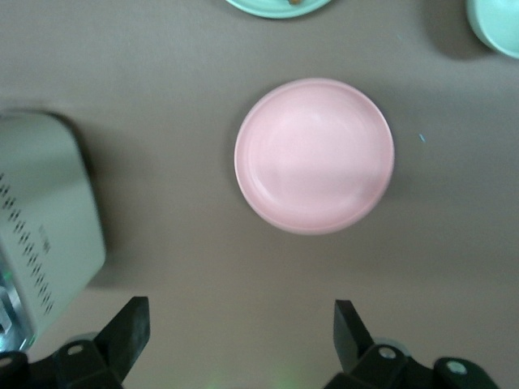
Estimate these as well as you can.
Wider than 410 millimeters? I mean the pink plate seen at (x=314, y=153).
no
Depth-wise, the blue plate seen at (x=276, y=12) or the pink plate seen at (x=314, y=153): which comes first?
I'd say the blue plate.
